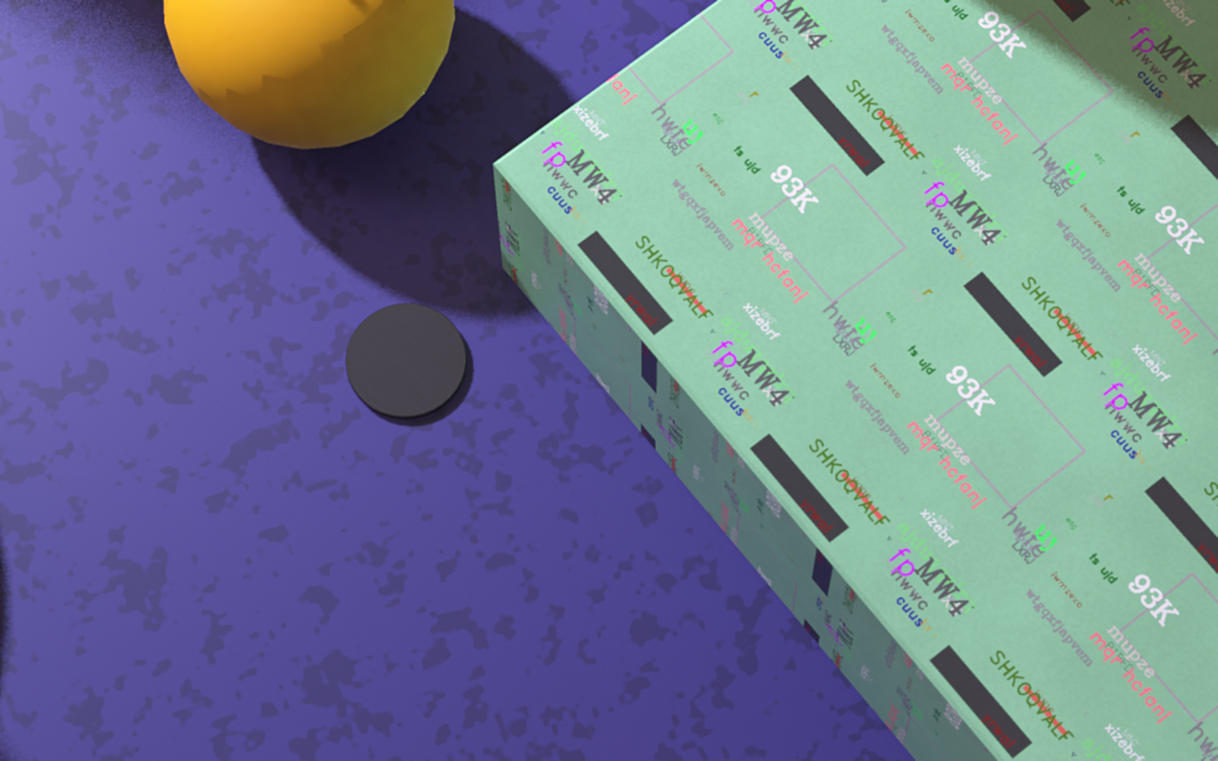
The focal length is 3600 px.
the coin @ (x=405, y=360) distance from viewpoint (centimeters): 74.8
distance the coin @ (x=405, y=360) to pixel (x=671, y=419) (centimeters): 6.6
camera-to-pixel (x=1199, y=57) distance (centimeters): 70.9
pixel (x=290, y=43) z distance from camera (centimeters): 72.0
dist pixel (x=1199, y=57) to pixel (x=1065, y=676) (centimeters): 12.9
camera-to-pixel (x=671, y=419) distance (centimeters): 71.3
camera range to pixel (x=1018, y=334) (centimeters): 69.0
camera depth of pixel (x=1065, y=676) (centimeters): 66.8
